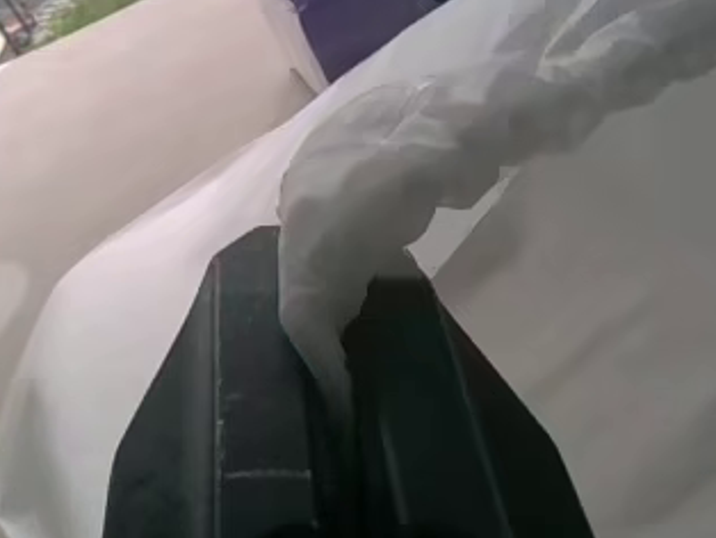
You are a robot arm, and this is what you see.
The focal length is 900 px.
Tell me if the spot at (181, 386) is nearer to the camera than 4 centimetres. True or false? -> False
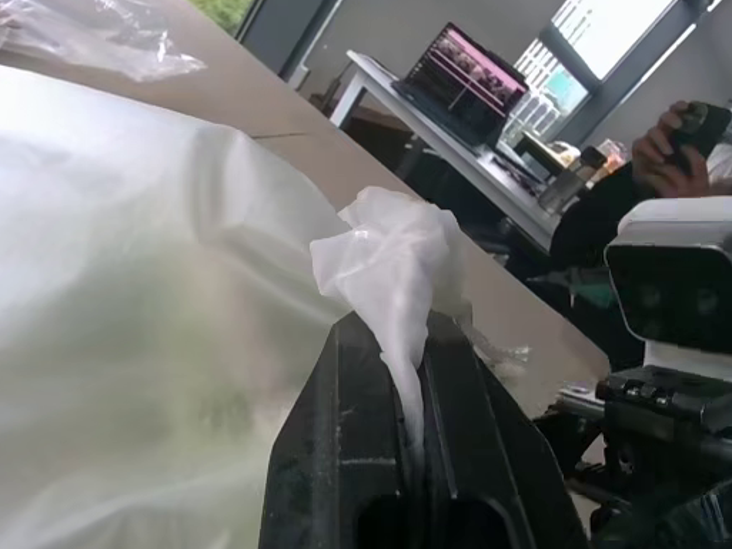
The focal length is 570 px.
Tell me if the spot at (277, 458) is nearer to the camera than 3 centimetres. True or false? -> False
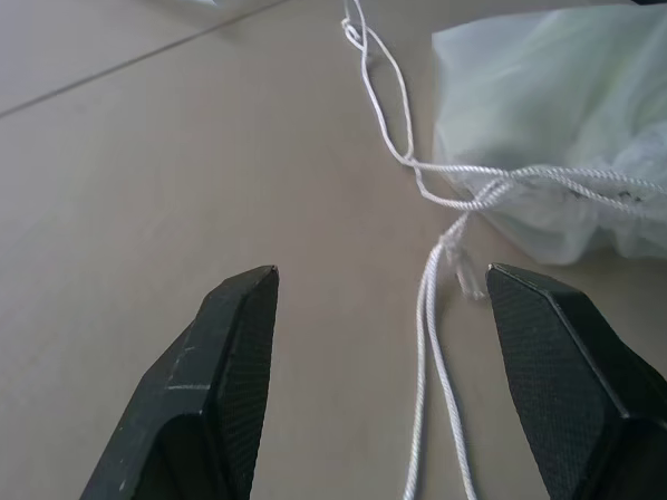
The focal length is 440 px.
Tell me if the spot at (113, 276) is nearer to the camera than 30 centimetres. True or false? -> True
